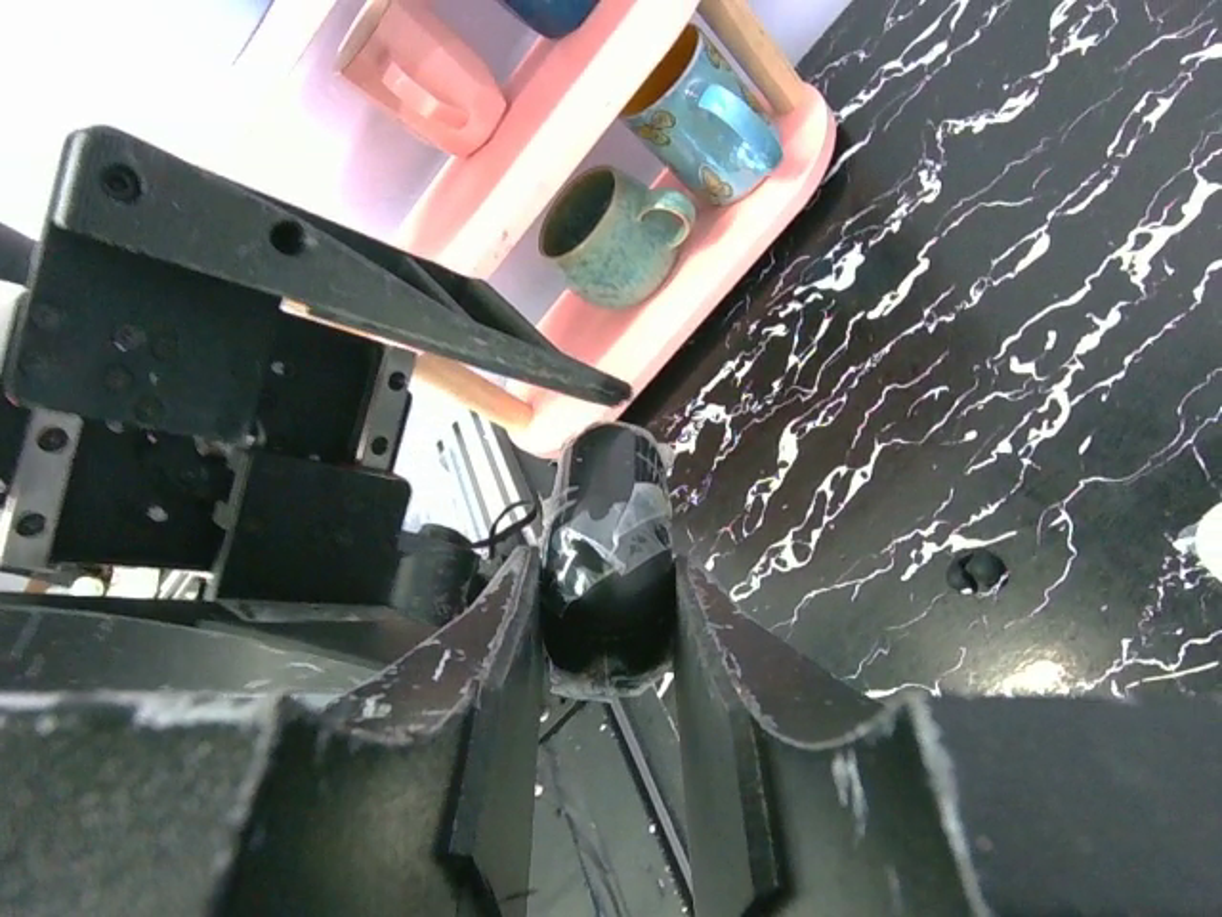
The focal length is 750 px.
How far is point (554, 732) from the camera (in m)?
0.551
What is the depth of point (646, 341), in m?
0.622
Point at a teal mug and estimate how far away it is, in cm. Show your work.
Location: (613, 230)
Opposite edges: (583, 297), (636, 180)
Apparent size = √((636 - 583)² + (297 - 180)²) = 128 px
Physical size ≈ 10.1 cm
Depth = focal length · physical size / apparent size = 750 · 10.1 / 128 = 59.2 cm
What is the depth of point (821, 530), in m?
0.469
